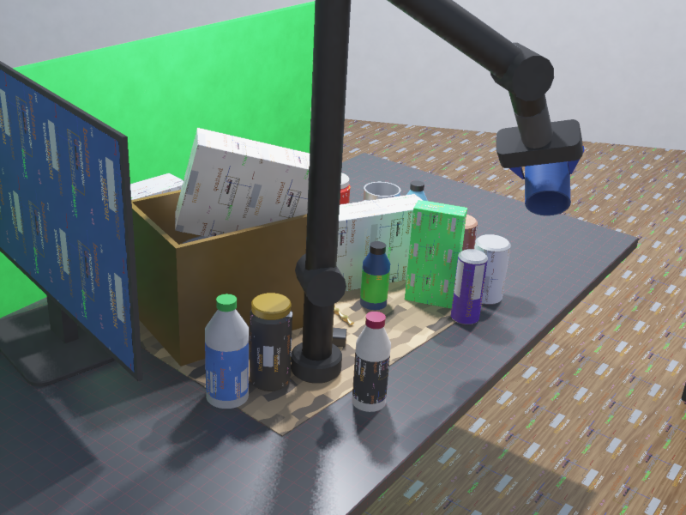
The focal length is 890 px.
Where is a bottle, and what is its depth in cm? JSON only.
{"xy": [375, 277], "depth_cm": 163.1}
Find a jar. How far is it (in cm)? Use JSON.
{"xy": [270, 342], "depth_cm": 137.2}
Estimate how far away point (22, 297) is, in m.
1.807
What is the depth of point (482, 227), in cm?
201.3
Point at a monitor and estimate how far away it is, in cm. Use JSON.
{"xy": [66, 235], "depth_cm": 133.1}
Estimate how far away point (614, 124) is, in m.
4.368
